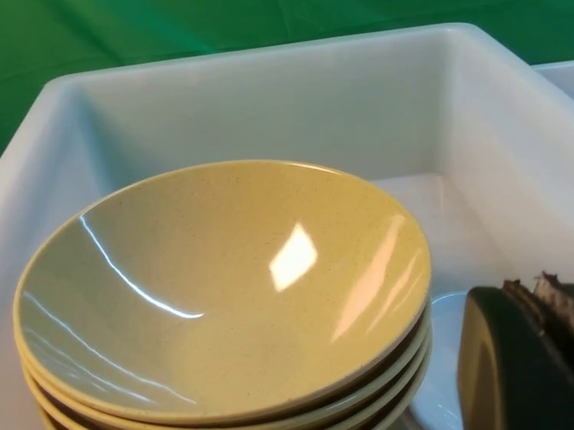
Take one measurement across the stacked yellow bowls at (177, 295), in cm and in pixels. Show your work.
True span ≈ 19.8 cm
Opposite edges: (15, 295), (428, 295)
Apparent span = 428 − 15 = 413 px
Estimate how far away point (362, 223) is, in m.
0.395
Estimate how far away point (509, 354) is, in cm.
9.3
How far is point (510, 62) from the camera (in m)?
0.548
